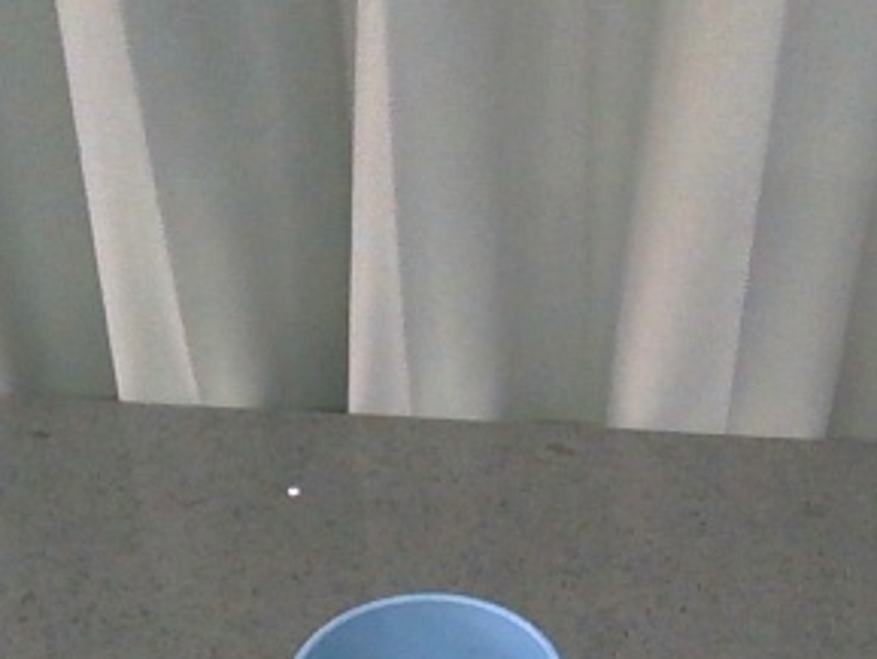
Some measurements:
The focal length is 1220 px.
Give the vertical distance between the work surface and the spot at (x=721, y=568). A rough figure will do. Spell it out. zero millimetres
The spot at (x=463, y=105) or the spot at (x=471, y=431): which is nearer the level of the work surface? the spot at (x=471, y=431)
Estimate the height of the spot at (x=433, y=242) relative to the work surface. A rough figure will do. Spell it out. one hundred ten millimetres
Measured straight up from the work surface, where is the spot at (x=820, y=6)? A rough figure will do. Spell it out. two hundred thirty-three millimetres
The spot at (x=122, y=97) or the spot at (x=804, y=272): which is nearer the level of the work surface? the spot at (x=804, y=272)
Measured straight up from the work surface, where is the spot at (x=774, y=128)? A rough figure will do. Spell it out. one hundred seventy-five millimetres
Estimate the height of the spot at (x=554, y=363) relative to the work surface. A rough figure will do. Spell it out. twenty-six millimetres
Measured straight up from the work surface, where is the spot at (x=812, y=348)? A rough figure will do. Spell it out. fifty-four millimetres
